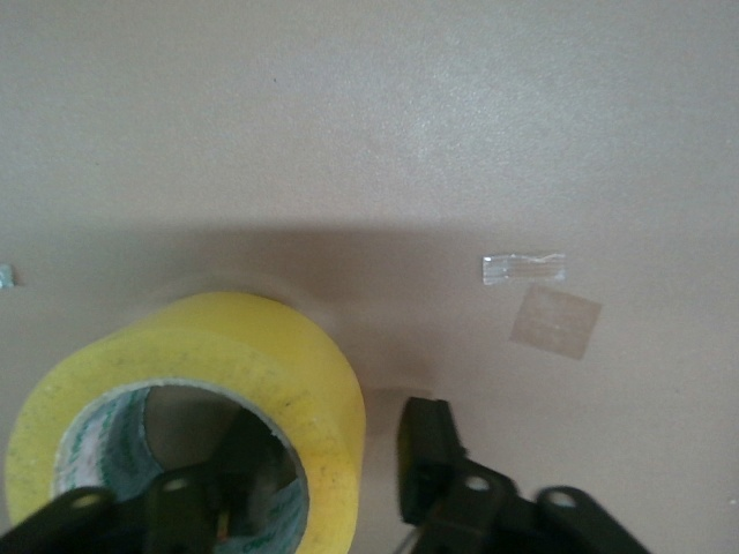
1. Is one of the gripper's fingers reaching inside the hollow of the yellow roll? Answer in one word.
Yes
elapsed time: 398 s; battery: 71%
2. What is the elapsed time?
The elapsed time is 398 s.
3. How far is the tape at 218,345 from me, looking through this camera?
12.3cm.
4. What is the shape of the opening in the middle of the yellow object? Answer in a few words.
Round
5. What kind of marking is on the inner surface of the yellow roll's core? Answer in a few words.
Green printed markings
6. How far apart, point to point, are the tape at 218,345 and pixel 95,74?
11.3cm.
